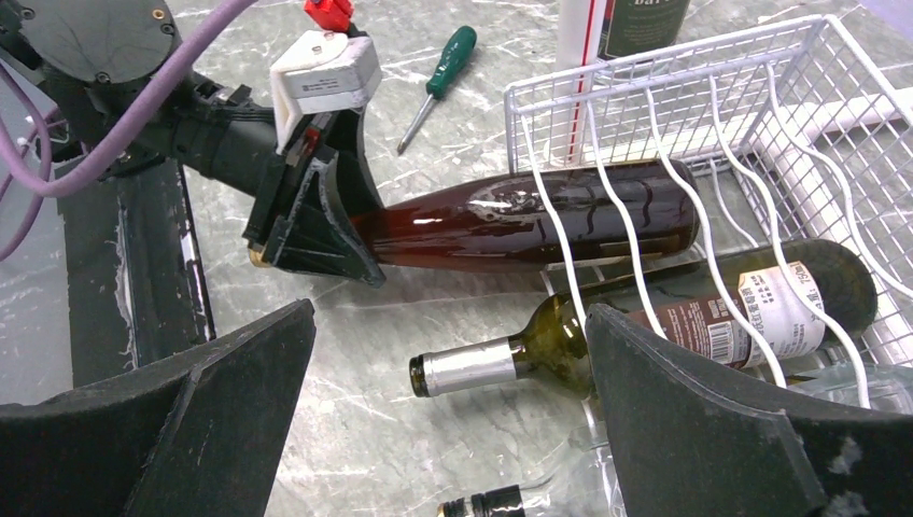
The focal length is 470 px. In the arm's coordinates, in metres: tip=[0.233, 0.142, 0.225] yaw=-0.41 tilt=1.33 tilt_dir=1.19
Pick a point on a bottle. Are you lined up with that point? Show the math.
Bottle: at (543, 352)
Going straight down, the gripper lands at: (489, 413)
Gap right in the picture ≈ 0.039 m
Gap up in the picture ≈ 0.028 m
Picture right, in the arm's axes = (cos(yaw), sin(yaw)) = (cos(-0.41), sin(-0.41)) = (0.917, -0.399)
Picture up, in the arm's axes = (-sin(yaw), cos(yaw)) = (0.399, 0.917)
Move = gap right × picture right + gap up × picture up = 0.039 × (0.917, -0.399) + 0.028 × (0.399, 0.917) = (0.047, 0.010) m
Goal = tip + move = (0.233, 0.142) + (0.047, 0.010) = (0.280, 0.152) m
Distance to move = √(0.047² + 0.010²) = 0.048 m
Lined up (within 0.02 m)? 0.048 ≥ 0.02, so no
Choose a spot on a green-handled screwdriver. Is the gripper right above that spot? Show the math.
Green-handled screwdriver: at (458, 51)
Going straight down, the gripper lands at: (489, 413)
Gap right in the picture ≈ -0.024 m
Gap up in the picture ≈ 0.351 m
Picture right, in the arm's axes = (cos(yaw), sin(yaw)) = (cos(-0.41), sin(-0.41)) = (0.917, -0.399)
Picture up, in the arm's axes = (-sin(yaw), cos(yaw)) = (0.399, 0.917)
Move = gap right × picture right + gap up × picture up = -0.024 × (0.917, -0.399) + 0.351 × (0.399, 0.917) = (0.118, 0.331) m
Goal = tip + move = (0.233, 0.142) + (0.118, 0.331) = (0.351, 0.473) m
Distance to move = √(0.118² + 0.331²) = 0.351 m
Lined up (within 0.02 m)? 0.351 ≥ 0.02, so no
